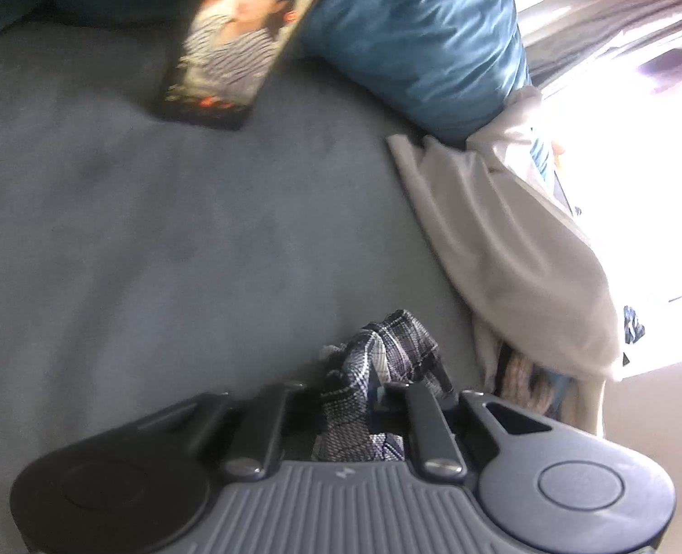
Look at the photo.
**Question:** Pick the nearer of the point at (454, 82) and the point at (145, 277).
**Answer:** the point at (145, 277)

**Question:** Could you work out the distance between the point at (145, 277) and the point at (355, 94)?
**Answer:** 13.6 inches

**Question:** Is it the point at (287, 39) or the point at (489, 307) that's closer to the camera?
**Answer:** the point at (287, 39)

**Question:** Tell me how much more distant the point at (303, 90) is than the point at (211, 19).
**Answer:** 6.5 inches

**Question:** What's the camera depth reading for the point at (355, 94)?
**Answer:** 15.4 inches

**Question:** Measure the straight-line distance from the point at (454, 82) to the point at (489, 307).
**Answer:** 10.5 inches

